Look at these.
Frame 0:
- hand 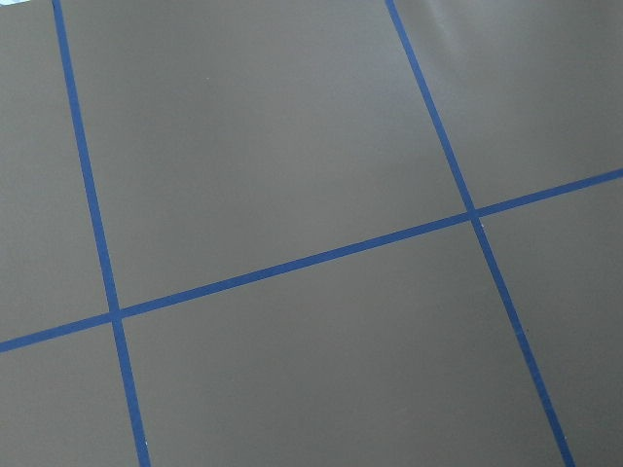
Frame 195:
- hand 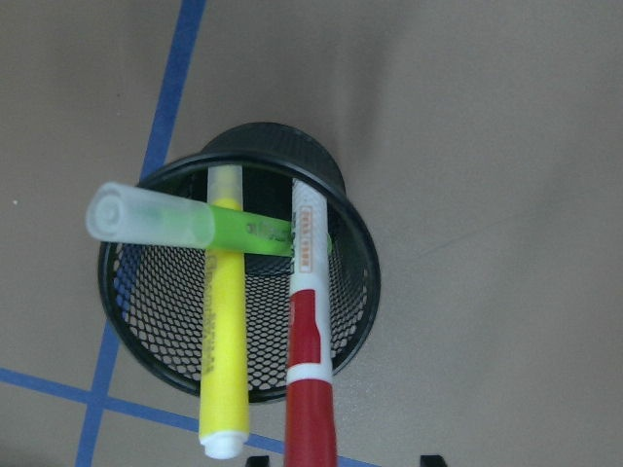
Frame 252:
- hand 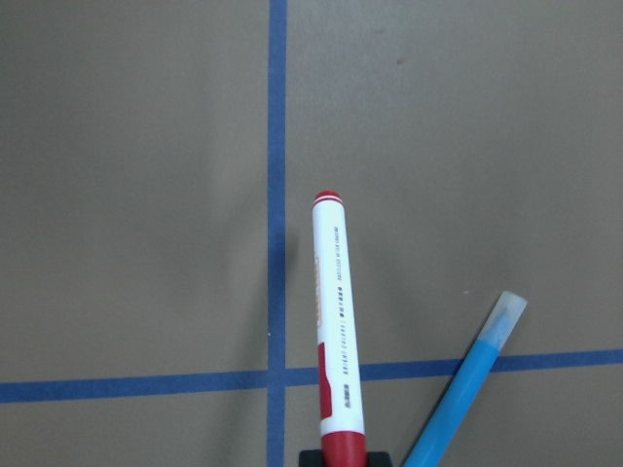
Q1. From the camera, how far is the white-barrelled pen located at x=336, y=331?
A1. 0.165 m

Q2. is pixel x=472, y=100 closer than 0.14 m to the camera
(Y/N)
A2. N

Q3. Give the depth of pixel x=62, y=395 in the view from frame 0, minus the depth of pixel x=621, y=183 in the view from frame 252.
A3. 0.136 m

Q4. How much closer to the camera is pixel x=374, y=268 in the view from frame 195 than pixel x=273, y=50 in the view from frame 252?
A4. 0.111 m

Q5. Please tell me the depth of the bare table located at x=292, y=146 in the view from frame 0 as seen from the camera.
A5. 0.523 m

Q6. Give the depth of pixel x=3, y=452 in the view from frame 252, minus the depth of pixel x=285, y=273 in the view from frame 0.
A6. -0.271 m

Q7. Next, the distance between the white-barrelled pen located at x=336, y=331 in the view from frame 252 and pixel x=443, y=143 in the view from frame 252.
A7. 0.163 m

